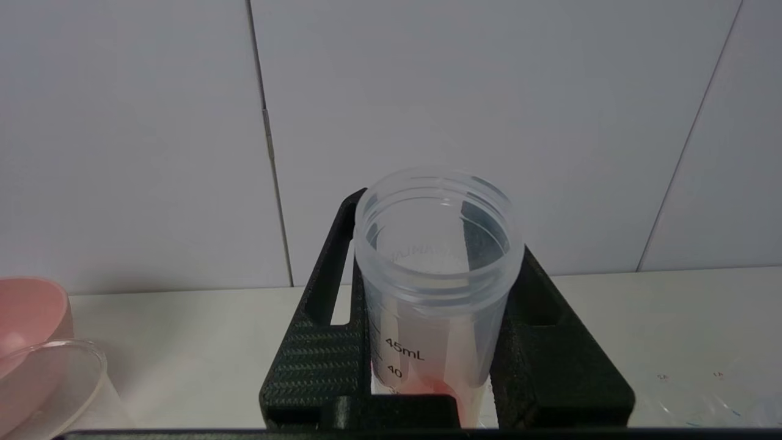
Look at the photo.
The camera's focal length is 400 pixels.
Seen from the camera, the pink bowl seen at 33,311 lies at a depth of 342 mm.
